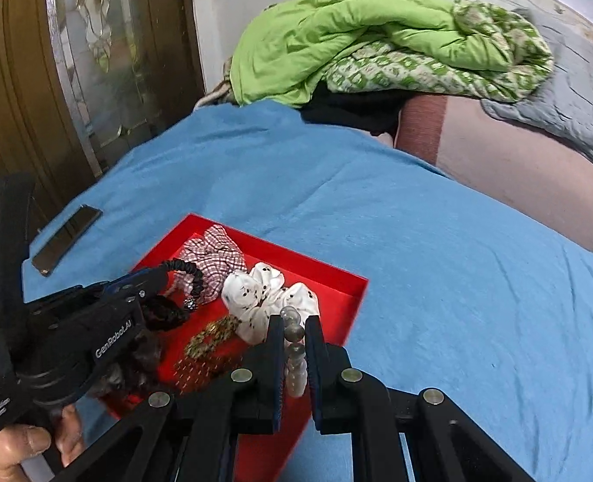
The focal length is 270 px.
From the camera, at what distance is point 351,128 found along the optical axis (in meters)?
0.573

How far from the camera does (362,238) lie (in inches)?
13.44

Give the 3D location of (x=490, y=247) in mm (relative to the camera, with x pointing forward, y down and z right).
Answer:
(332, 6, 300)

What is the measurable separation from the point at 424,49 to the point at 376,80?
0.139 m

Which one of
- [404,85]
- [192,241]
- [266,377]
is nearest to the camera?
[266,377]

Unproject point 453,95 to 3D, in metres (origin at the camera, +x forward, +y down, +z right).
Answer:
(0.433, -0.312, 0.334)

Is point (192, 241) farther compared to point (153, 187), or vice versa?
point (153, 187)

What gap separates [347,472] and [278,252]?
9.00 inches

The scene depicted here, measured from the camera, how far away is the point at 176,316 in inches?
8.20

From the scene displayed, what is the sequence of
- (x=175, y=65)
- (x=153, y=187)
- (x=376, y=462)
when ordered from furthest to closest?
(x=175, y=65), (x=153, y=187), (x=376, y=462)

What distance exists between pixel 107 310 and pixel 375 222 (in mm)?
335

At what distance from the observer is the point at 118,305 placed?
120 mm

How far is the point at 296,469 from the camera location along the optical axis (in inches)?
6.10

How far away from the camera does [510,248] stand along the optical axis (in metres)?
0.330

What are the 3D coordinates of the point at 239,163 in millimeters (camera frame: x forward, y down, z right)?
(469, -144, -104)

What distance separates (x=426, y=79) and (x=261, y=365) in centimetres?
58.6

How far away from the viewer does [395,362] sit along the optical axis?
0.224 m

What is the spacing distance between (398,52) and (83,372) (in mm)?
706

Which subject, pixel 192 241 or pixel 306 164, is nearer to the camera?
pixel 192 241

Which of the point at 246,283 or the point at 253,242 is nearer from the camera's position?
the point at 246,283

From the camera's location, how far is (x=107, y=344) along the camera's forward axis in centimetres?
9.5

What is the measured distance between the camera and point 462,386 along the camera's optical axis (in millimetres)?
197

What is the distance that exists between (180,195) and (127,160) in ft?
0.861
